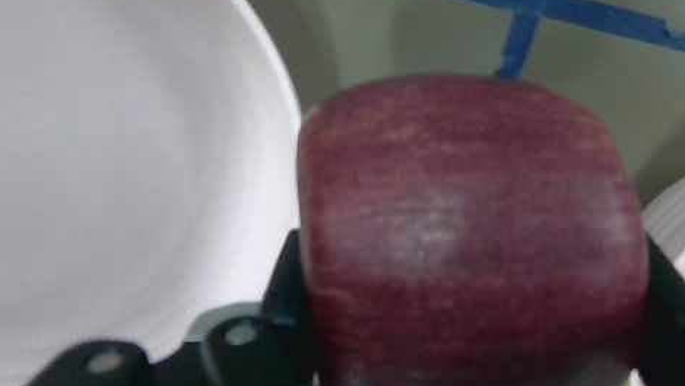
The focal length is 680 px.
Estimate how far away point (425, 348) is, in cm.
11.4
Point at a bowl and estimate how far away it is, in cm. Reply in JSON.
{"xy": [119, 110], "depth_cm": 21.3}
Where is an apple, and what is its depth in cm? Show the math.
Position in the image: (475, 239)
Edges: (304, 272), (645, 248)
Size in pixels = √((645 − 304)² + (272 − 248)²) = 342 px
Physical size ≈ 6.3 cm
Distance from the camera = focal length × physical size ÷ size in pixels = 680 × 6.3 ÷ 342 = 12.5 cm
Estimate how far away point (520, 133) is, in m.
0.127
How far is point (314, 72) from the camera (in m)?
0.227
